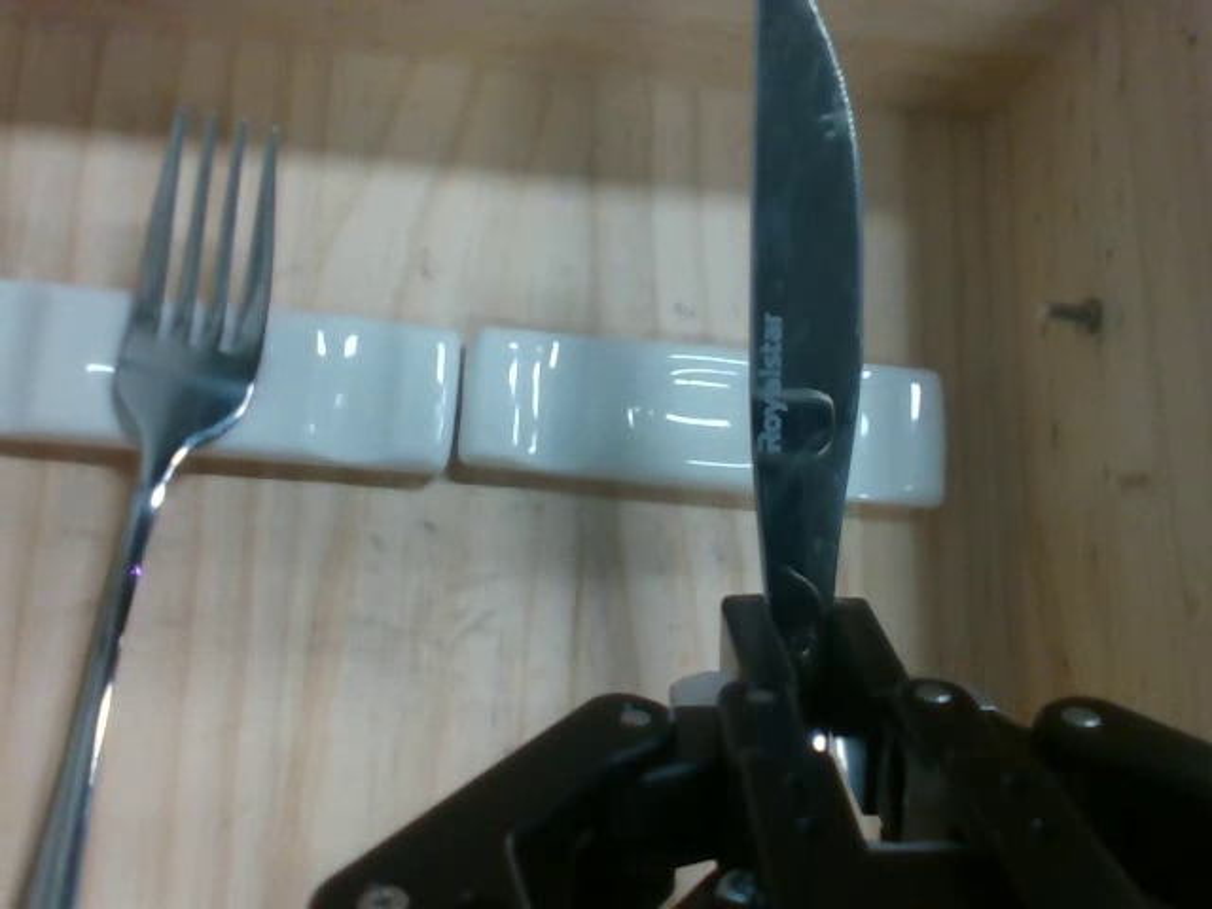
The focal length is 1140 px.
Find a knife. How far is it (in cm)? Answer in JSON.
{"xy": [805, 322], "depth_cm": 16.9}
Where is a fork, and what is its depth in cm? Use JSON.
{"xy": [182, 362], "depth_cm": 24.5}
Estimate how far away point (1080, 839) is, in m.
0.10
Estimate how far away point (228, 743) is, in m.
0.24
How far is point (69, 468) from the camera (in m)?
0.25
